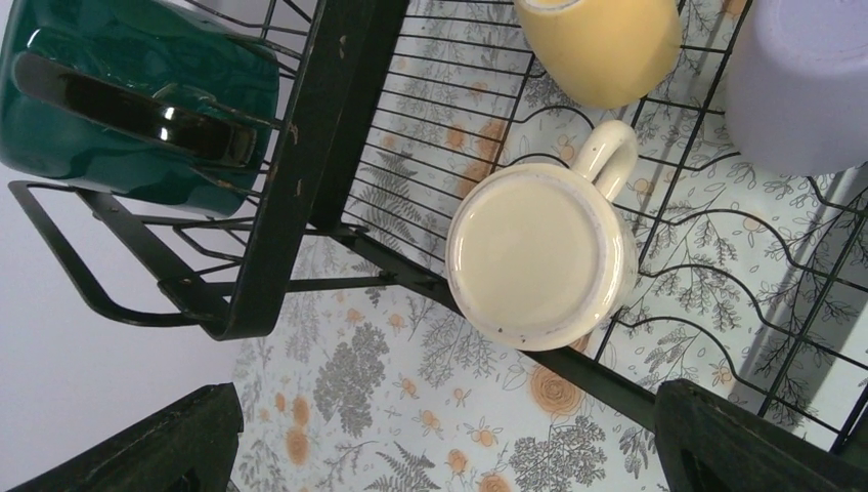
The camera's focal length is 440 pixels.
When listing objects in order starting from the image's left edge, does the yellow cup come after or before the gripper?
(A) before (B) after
B
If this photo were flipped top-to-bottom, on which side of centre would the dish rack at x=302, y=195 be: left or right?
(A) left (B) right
A
